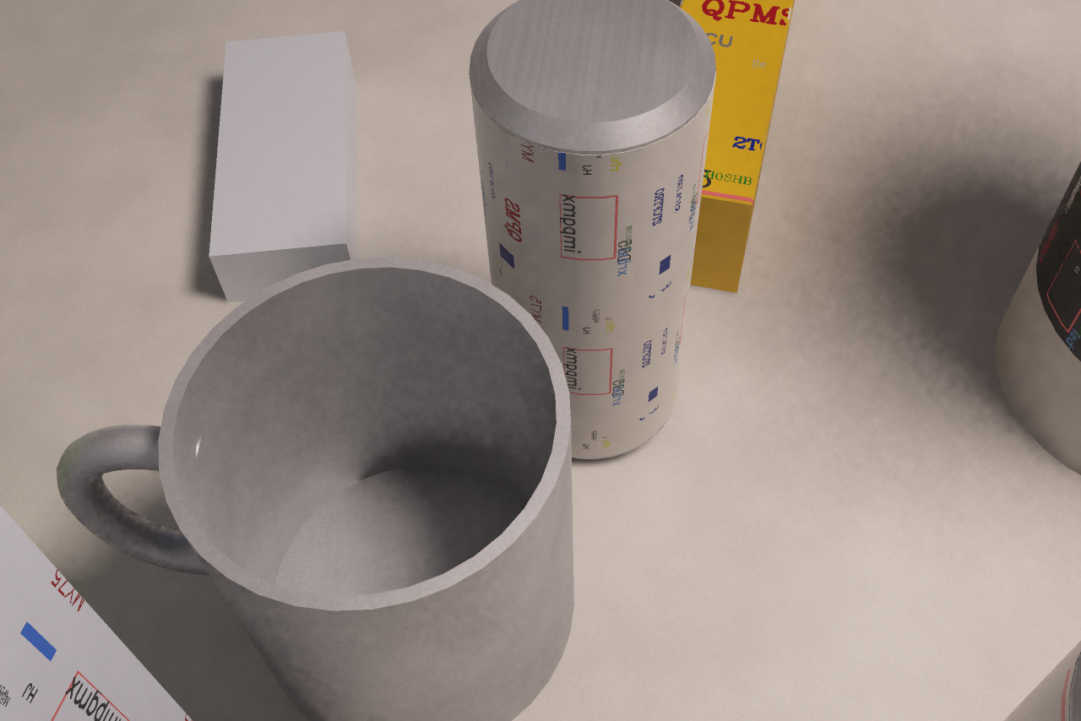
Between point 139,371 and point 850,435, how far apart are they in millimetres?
220

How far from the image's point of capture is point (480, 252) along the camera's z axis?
0.390 meters

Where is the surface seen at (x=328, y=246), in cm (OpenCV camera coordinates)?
(-6.6, -3.6, 36.3)

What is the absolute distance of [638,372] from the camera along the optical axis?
0.307 metres

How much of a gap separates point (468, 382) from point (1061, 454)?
6.89 inches

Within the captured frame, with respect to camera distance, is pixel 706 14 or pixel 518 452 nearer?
pixel 518 452

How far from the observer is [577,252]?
0.262 metres

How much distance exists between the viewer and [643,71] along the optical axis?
24.3 cm

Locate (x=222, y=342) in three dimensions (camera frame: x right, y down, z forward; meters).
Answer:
(-0.070, -0.004, 0.256)

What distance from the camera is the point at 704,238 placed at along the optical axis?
359 millimetres

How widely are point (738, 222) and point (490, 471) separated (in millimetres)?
105

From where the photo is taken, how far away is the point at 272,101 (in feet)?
1.313

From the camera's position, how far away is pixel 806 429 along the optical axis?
348 millimetres

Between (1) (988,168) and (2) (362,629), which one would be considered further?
(1) (988,168)

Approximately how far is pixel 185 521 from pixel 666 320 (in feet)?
0.424

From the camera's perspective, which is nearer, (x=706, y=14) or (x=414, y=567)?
(x=414, y=567)

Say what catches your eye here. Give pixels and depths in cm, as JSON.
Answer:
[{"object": "block", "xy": [284, 161], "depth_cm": 38.4}]

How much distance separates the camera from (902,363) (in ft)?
1.181
